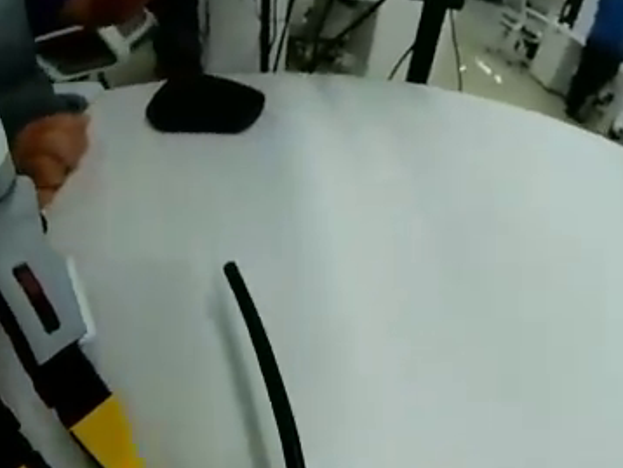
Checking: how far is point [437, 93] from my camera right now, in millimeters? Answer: 414 millimeters
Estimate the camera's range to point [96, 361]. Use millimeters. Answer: 152 millimeters
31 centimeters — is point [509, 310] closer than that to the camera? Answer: yes
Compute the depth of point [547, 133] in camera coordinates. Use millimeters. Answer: 417 millimeters
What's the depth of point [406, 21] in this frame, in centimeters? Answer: 156 centimeters
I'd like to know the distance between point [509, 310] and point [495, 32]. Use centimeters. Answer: 470 centimeters
